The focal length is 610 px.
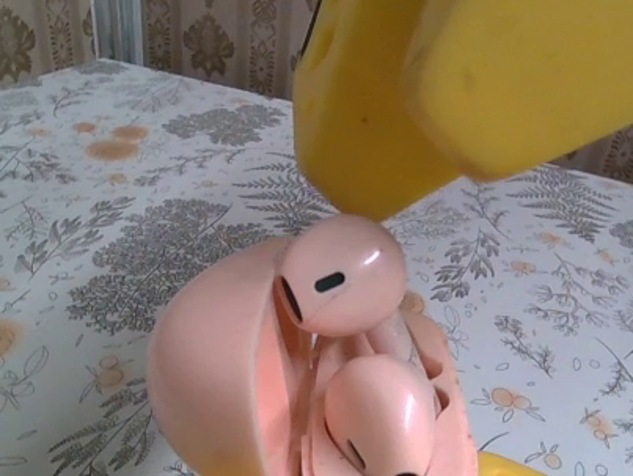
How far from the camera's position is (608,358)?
33.3 centimetres

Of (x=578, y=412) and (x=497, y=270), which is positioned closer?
(x=578, y=412)

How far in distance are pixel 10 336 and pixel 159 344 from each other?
0.283 meters

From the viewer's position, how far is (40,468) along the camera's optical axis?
247 mm

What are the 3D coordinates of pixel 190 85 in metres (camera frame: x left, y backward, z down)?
(0.134, -0.686, -0.165)

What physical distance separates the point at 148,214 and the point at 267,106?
25.9 centimetres

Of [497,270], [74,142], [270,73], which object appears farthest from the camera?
[270,73]

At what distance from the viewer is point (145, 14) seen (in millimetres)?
775

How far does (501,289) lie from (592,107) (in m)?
0.348

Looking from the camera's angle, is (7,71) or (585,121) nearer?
(585,121)

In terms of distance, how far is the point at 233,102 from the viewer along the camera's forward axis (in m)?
0.650

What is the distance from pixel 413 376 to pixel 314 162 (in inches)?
1.41

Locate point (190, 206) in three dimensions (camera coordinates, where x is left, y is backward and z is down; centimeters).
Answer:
(8.8, -44.6, -2.2)

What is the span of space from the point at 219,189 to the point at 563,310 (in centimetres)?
26.4

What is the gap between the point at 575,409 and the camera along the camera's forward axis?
0.297m

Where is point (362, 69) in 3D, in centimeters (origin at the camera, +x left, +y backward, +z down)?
(-0.7, -9.3, -2.5)

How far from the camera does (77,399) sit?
0.280 meters

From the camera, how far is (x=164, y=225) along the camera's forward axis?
42.0cm

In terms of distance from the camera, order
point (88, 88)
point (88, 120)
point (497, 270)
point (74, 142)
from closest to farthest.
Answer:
point (497, 270)
point (74, 142)
point (88, 120)
point (88, 88)

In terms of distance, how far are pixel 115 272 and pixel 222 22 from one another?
0.462 m

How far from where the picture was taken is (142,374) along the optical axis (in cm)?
29.7

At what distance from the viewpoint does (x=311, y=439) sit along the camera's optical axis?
0.070 meters

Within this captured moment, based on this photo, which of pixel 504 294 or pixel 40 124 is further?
pixel 40 124
